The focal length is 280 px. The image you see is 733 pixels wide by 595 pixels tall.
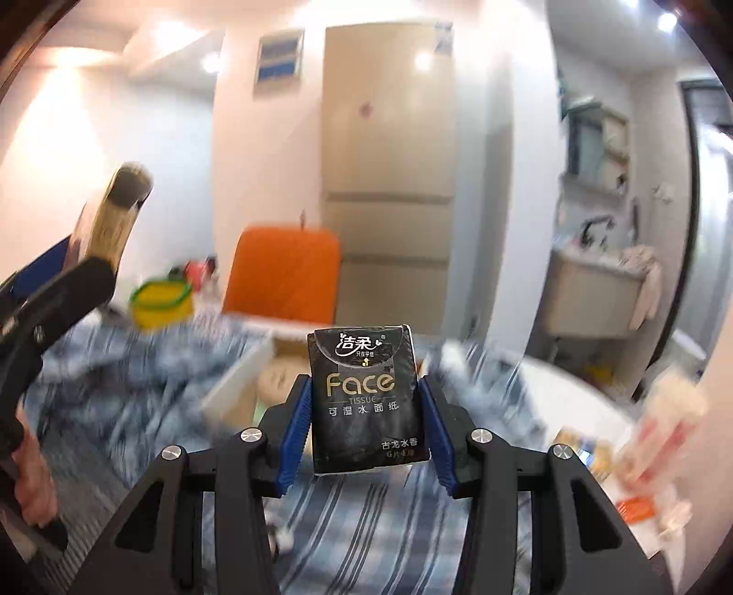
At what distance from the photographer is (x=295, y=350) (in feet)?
1.39

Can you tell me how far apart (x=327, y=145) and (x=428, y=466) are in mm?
1067

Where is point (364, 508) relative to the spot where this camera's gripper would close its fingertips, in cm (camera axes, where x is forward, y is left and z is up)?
(8.6, 0.3, -15.0)

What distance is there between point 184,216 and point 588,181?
3.77 meters

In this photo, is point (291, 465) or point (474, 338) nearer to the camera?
point (291, 465)

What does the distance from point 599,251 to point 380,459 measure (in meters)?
1.92

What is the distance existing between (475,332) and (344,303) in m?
0.74

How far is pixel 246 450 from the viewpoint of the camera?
67 millimetres

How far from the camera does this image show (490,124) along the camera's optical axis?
1.12 meters

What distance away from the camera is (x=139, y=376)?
290mm

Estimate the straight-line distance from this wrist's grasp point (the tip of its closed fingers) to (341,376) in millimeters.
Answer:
20

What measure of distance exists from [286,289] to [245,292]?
148 mm

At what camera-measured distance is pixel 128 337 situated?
0.32 meters

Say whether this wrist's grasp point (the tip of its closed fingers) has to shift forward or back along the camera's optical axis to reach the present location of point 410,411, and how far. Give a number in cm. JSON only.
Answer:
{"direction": "back", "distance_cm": 2.0}

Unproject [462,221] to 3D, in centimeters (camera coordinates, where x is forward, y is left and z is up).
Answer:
(149.0, -55.1, 49.8)

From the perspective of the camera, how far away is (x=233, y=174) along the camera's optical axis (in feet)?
4.93

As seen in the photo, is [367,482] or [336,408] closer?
[336,408]

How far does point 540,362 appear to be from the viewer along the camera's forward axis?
1650 mm

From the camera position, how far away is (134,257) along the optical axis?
6.991ft

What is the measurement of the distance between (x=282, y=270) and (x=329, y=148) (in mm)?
627

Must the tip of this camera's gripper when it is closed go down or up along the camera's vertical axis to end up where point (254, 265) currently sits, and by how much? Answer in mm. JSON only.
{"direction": "up", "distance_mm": 143}

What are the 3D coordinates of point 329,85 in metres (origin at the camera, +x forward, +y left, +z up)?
(0.835, 0.142, 0.869)

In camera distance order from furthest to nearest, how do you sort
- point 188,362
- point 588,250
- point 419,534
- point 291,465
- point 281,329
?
point 588,250
point 281,329
point 188,362
point 419,534
point 291,465

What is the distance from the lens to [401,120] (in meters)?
0.87

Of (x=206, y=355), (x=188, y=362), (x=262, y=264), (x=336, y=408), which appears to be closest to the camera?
(x=336, y=408)

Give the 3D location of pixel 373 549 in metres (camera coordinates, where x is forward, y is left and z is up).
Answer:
(0.175, -0.006, -0.207)

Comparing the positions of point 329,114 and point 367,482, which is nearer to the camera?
point 367,482
